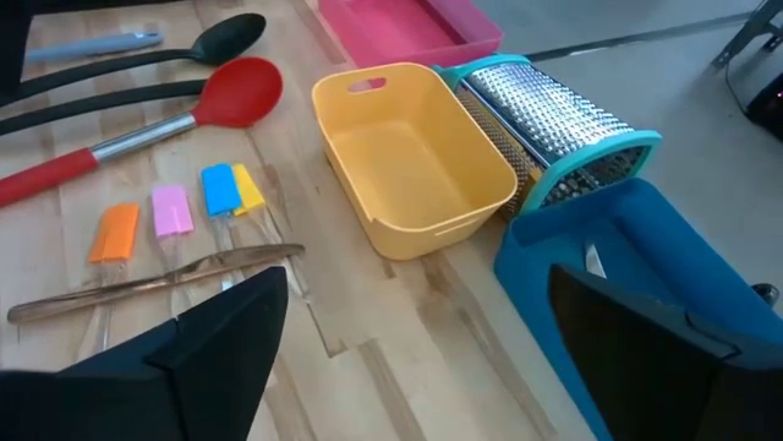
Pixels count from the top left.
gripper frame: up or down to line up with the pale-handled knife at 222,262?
You'd move down.

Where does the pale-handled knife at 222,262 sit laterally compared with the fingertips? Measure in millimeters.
Something like 164 millimeters left.

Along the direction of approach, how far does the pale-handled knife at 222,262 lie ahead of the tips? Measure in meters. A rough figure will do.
Close to 0.23 meters.

